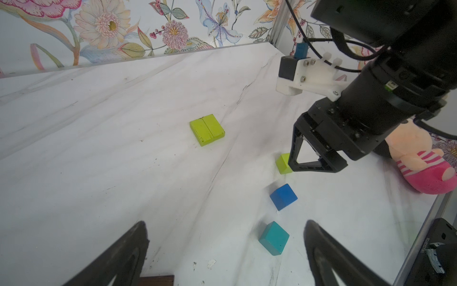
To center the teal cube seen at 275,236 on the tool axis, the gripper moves 7.6 cm to the right and 14.4 cm down.
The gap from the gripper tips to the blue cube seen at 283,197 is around 21.6 cm.
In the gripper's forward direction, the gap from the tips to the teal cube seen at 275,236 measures 9.2 cm.
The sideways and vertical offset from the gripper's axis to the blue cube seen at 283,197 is 10.2 cm to the right and 12.3 cm down.
